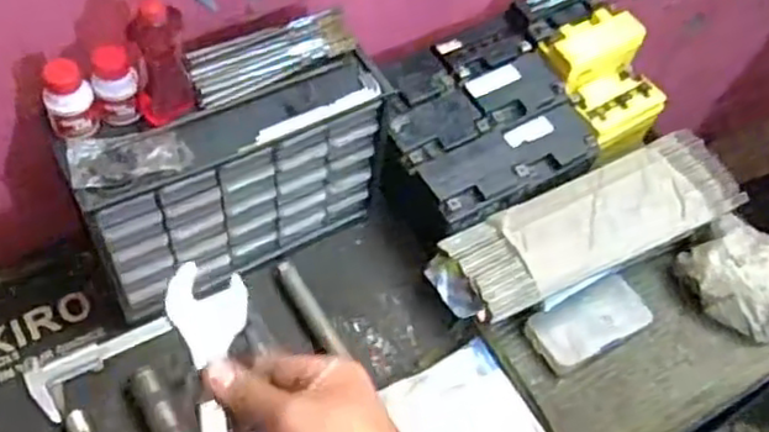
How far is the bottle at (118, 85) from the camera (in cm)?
68.0
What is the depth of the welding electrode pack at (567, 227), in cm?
86.6
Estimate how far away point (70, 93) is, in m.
0.654
